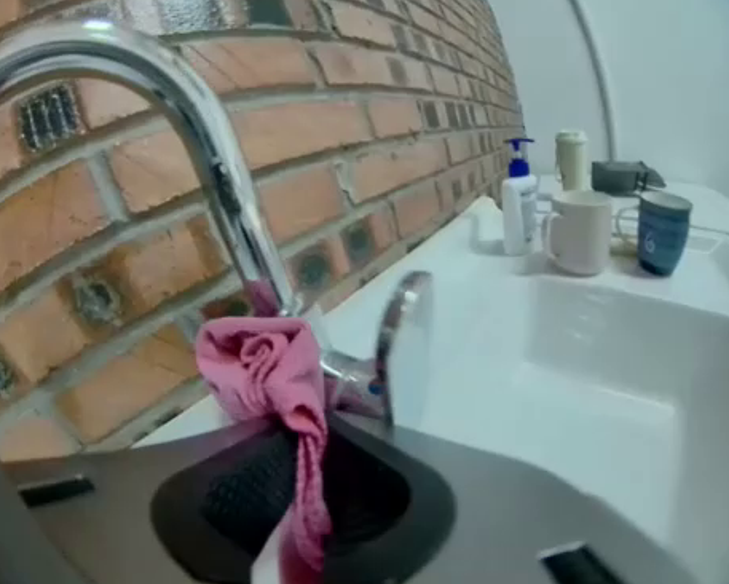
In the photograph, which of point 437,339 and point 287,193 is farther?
point 437,339

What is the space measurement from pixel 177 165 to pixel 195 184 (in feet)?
0.058

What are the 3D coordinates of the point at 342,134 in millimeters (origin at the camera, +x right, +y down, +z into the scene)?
(-16, -155, 212)

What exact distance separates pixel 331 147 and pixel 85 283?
0.745ft

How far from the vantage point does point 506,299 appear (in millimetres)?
287

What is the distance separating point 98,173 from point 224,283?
0.115 meters

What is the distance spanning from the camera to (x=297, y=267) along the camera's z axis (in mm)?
204

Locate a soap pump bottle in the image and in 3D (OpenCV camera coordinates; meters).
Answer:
(524, 201), at (0.238, -0.127, 0.323)

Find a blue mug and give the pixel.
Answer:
(662, 232)

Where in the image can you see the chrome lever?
(401, 331)

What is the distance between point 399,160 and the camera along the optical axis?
0.284m

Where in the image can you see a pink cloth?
[271,372]

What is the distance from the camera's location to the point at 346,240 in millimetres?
241

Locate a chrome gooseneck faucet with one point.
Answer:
[153,64]

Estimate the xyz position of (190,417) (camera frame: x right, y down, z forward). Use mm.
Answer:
(-133, 103, 146)

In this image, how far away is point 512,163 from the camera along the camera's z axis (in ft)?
1.050

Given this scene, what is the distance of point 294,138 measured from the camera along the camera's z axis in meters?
0.175

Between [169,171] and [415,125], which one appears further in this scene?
[415,125]

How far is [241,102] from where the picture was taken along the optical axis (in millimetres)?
136

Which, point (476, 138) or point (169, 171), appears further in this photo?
point (476, 138)

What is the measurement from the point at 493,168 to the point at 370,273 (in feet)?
1.809

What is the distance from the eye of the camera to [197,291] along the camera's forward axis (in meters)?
0.143

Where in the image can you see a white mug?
(578,232)
